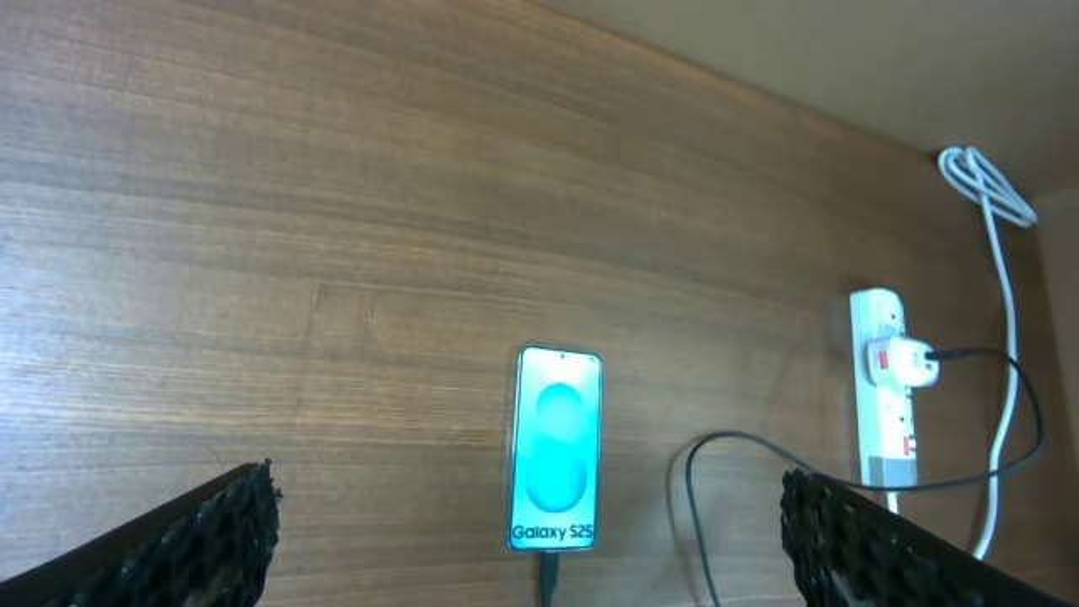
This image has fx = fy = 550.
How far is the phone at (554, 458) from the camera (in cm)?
39.7
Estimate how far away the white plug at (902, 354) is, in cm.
53.9
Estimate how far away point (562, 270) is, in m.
0.448
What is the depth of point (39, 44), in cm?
32.9
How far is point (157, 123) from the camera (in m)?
0.347
